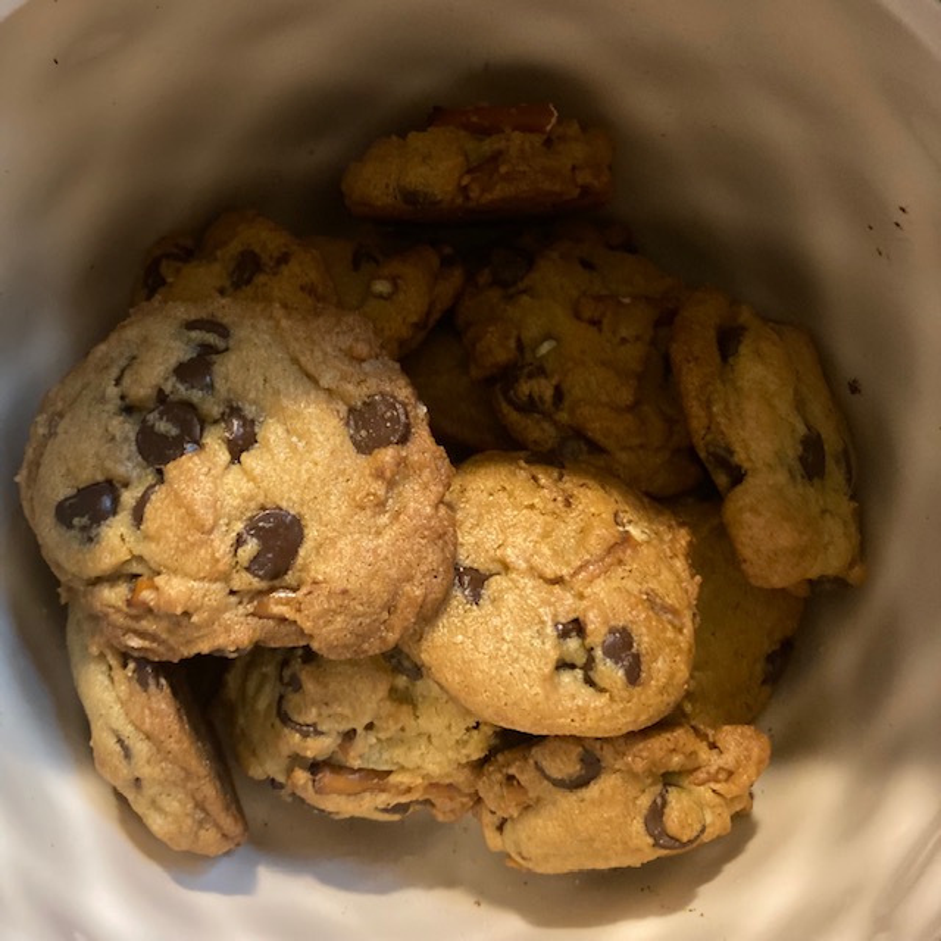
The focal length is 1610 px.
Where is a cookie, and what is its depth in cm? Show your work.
Pixel: (240, 482)
Endpoints: (28, 444), (452, 524)
Size in the image = sqrt((452 - 28)^2 + (524 - 444)^2) = 431 px
Real size: about 6.4 cm
Distance from the camera = focal length * real size / size in the image = 1610 * 6.4 / 431 = 23.9 cm
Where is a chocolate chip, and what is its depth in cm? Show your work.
Pixel: (272, 543)
Endpoints: (262, 580), (280, 507)
Size in the image = sqrt((280 - 262)^2 + (580 - 507)^2) = 75 px
Real size: about 1.1 cm
Distance from the camera = focal length * real size / size in the image = 1610 * 1.1 / 75 = 23.6 cm
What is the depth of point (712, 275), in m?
0.285
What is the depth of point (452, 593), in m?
0.250
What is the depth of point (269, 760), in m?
0.274
